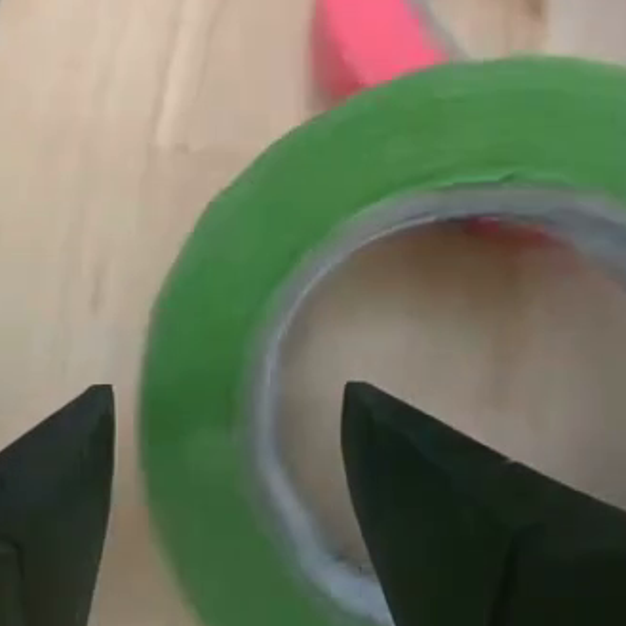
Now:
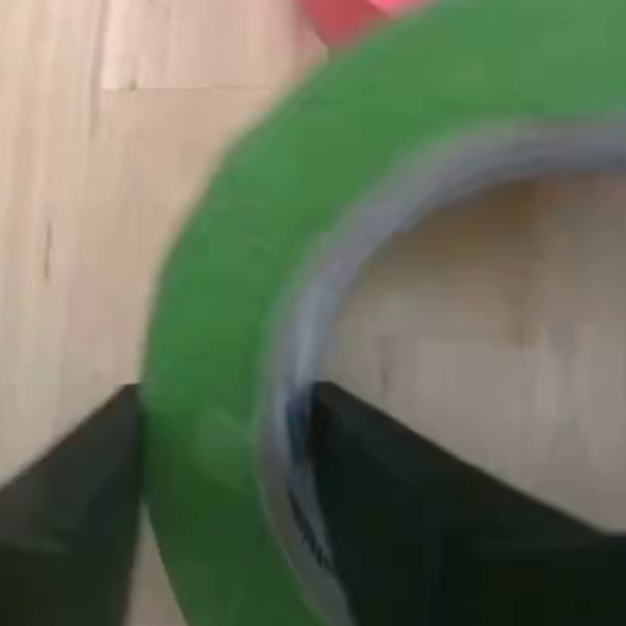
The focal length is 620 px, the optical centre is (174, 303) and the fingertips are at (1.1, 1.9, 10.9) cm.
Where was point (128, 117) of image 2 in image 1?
[177, 173]
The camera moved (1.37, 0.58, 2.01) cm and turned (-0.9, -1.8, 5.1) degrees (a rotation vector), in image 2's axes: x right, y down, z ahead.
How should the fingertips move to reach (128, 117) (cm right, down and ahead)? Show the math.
In image 1: (177, 173)
Lens distortion: small
Corrected for the turn = (177, 173) rotated by (0.9, 1.8, -5.1) degrees = (184, 162)
Shift in x = 184 - 128 = 56 px
Pixels from centre = 184 - 174 = 10 px
Depth = (focal length · move right - pixels from centre · move ahead) / shift = (620 · 1.37 - 10 · 2.01) / 56 = (849.4 - 20.1) / 56 = 829.3 / 56 = 14.8 cm
Right of the camera = (x - centre x) · depth / focal length = (128 - 174) · 14.8 / 620 = -1.1 cm
Down from the camera = (y - centre y) · depth / focal length = (117 - 303) · 14.8 / 620 = -4.4 cm
Offset = (right, down, depth) - fingertips = (-1.1, -4.4, 14.8) - (1.1, 1.9, 10.9) = (-2.2, -6.3, 3.9) cm
Between the fingers? no
